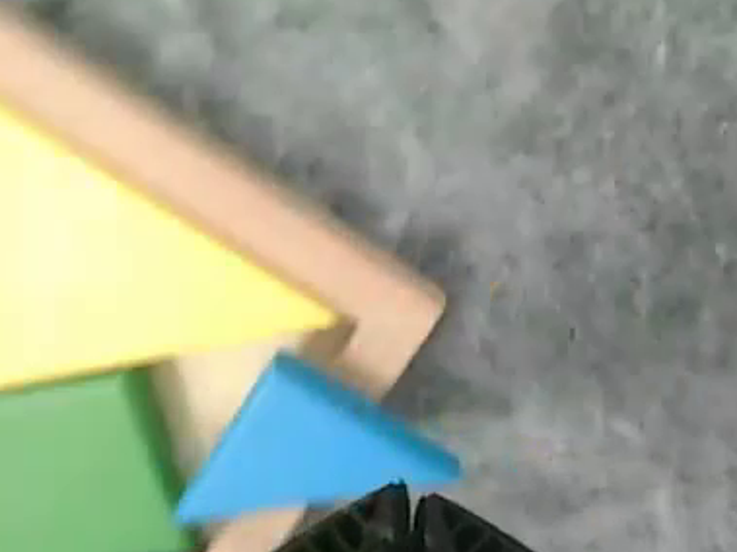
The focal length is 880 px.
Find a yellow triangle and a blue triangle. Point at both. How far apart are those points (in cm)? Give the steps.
Yellow triangle: at (20, 269), depth ≈ 13.5 cm
Blue triangle: at (306, 442), depth ≈ 13.9 cm
Gap across the image ≈ 5.0 cm
Depth gap = 13.9 - 13.5 = 0.4 cm
Straight-line distance = sqrt(gap across the image^2 + depth gap^2) = sqrt(5.0^2 + 0.4^2) = 5.0 cm
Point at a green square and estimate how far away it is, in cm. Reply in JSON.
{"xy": [63, 477], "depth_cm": 14.9}
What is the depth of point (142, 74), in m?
0.134
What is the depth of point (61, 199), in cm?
13.1
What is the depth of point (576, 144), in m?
0.136
